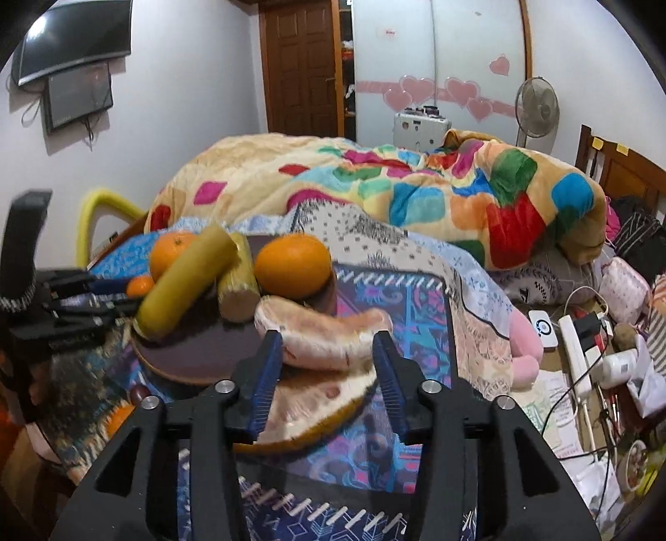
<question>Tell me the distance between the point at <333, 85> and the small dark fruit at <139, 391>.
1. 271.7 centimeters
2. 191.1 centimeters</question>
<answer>1</answer>
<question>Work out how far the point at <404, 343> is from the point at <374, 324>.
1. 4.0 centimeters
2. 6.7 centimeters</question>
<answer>1</answer>
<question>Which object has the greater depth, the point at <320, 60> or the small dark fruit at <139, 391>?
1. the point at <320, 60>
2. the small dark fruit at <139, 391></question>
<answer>1</answer>
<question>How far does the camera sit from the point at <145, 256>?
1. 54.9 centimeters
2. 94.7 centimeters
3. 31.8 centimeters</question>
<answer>3</answer>
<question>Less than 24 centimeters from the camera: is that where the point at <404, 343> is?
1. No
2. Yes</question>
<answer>2</answer>
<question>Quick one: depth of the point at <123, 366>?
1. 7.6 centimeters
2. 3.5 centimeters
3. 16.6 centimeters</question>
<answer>3</answer>
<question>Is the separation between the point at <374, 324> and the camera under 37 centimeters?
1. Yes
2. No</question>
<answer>1</answer>
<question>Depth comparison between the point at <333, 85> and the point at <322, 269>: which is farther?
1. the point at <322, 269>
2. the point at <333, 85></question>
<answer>2</answer>
